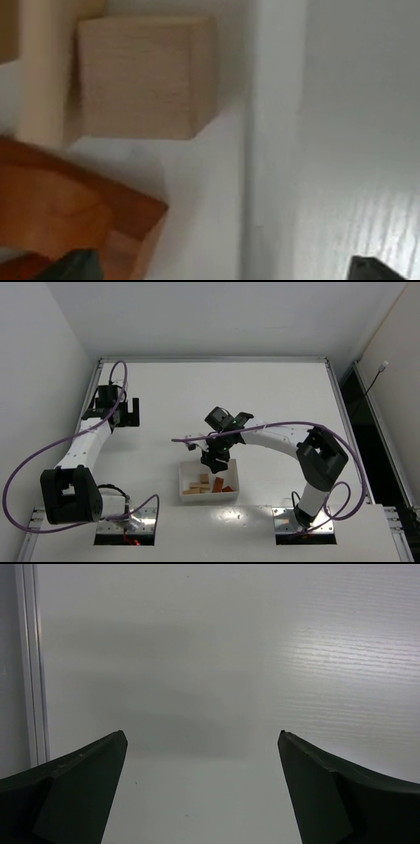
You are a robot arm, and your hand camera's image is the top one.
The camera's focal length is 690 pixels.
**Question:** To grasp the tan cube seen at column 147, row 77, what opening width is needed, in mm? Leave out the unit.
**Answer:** 38

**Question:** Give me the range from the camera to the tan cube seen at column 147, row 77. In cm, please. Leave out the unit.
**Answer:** 17

